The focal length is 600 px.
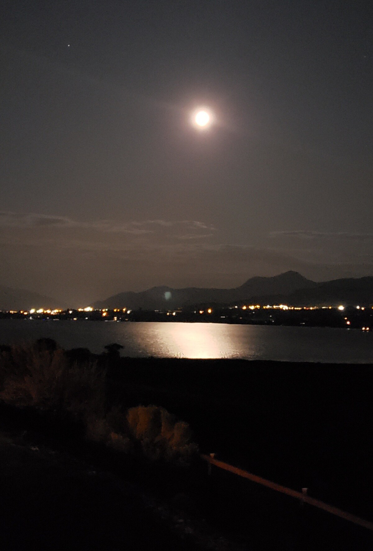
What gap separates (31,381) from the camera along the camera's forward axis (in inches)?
527

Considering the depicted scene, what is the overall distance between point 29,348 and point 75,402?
5284 millimetres

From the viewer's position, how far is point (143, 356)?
59250 mm

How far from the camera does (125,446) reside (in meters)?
9.76

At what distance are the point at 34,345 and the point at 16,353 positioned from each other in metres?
3.00

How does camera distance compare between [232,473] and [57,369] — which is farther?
[57,369]

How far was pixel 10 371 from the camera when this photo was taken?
15.5m

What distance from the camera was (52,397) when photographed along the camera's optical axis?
509 inches

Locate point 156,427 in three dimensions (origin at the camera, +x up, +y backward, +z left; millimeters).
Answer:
(-2629, -10430, 519)

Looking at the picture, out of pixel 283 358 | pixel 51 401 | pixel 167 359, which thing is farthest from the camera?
pixel 283 358

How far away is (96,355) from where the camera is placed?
3119 centimetres

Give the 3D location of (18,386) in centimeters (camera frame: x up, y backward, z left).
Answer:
(-251, -1355, 378)

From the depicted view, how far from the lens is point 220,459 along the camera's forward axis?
10516 mm

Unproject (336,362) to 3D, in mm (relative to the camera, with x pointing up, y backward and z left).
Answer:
(-8423, -58406, -14510)

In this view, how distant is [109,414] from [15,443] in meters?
1.86

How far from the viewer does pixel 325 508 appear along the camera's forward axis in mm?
6918

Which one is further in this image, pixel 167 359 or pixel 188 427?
pixel 167 359

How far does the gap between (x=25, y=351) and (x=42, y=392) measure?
3.80 m

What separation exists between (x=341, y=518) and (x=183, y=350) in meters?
65.5

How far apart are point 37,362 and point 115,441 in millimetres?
4580

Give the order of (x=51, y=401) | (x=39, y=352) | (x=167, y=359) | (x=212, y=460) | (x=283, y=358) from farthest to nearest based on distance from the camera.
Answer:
1. (x=283, y=358)
2. (x=167, y=359)
3. (x=39, y=352)
4. (x=51, y=401)
5. (x=212, y=460)

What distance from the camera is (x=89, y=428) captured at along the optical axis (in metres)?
10.7

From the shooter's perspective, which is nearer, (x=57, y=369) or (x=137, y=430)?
(x=137, y=430)
